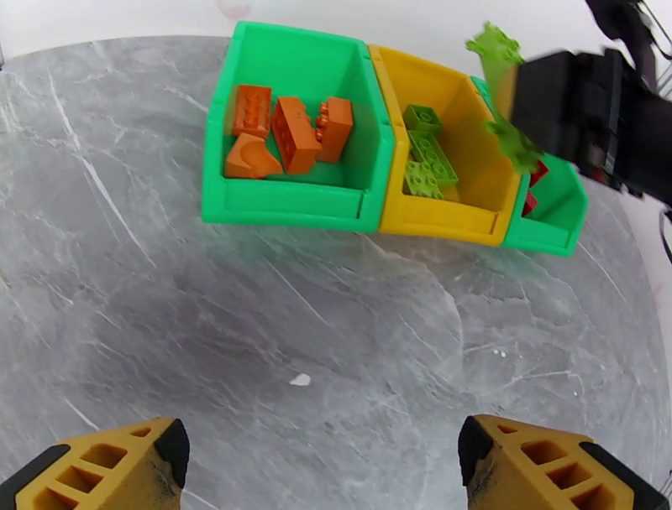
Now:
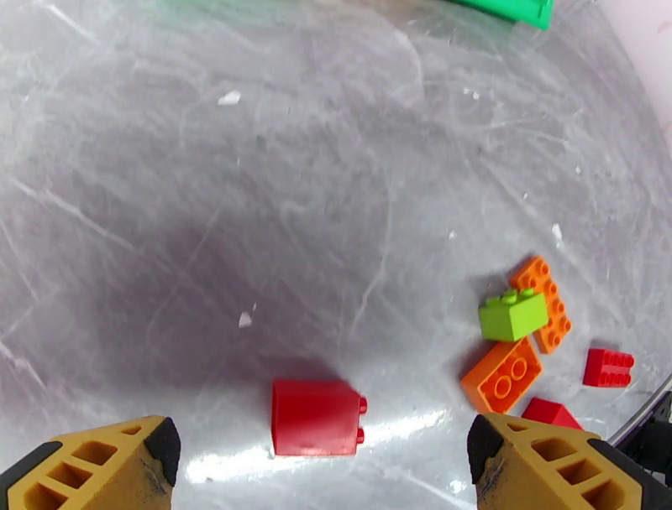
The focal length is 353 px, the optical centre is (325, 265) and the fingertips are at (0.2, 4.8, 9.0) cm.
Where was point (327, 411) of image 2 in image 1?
out of view
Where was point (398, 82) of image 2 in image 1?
[443, 356]
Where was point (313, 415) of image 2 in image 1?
out of view
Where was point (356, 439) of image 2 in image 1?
out of view
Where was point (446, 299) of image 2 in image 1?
out of view
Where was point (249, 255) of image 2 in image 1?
out of view
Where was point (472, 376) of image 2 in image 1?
out of view
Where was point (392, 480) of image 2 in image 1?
out of view
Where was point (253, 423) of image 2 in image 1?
out of view
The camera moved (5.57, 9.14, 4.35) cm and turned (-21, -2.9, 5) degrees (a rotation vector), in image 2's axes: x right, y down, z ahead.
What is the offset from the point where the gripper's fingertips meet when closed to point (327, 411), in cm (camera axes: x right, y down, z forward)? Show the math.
Match in image 1: out of view, so can't triangulate
Depth by eye ≈ 14.9 cm
Right of the camera ≈ 0.1 cm
Down from the camera ≈ 6.6 cm
Offset = (right, down, depth) - fingertips = (0.1, 6.6, 14.9) - (0.2, 4.8, 9.0) = (-0.1, 1.8, 5.9) cm
Would the fingertips close on that exact spot? no
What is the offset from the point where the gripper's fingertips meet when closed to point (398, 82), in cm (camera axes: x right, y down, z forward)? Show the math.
Match in image 1: (443, 356)
Lens distortion: too large to triangulate
Depth by eye ≈ 21.0 cm
Right of the camera ≈ 5.0 cm
Down from the camera ≈ -12.4 cm
Offset = (right, down, depth) - fingertips = (5.0, -12.4, 21.0) - (0.2, 4.8, 9.0) = (4.8, -17.2, 12.0) cm
Would the fingertips close on that exact spot? no
